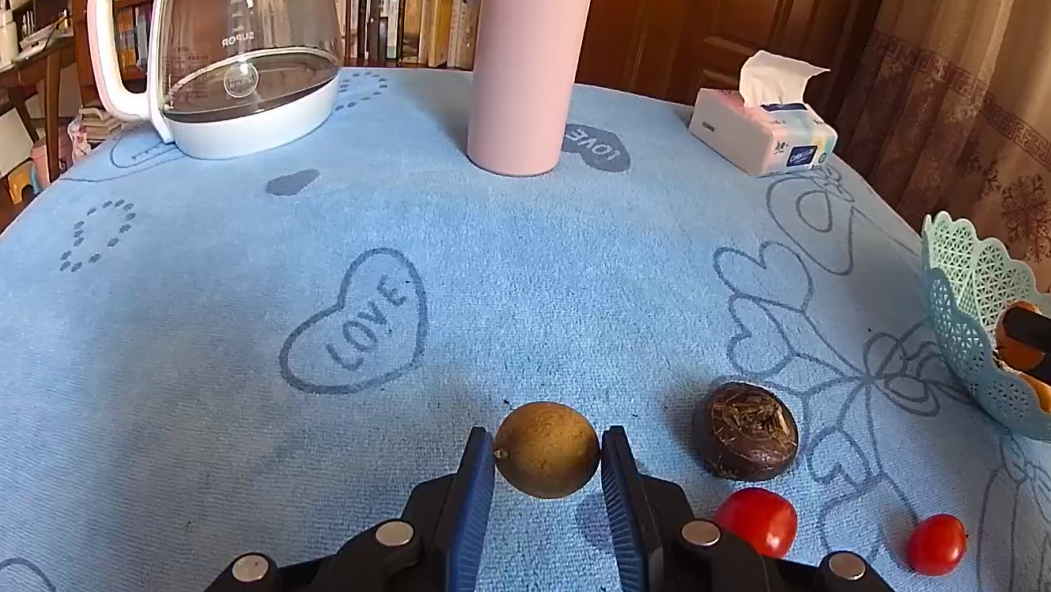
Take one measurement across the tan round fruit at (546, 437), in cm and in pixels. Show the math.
Physical span ~ 2.5 cm
Opposite edges: (546, 402), (546, 498)
Span in the image = 498 - 402 = 96 px
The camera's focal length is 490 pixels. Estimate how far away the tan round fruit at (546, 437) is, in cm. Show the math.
Depth = focal length * physical span / span in the image = 490 * 2.5 / 96 = 12.8 cm
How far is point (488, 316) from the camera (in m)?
0.208
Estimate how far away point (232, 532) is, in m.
0.119
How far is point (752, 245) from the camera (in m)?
0.286
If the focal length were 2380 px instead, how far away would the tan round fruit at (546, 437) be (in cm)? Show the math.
Depth = focal length * physical span / span in the image = 2380 * 2.5 / 96 = 62.0 cm
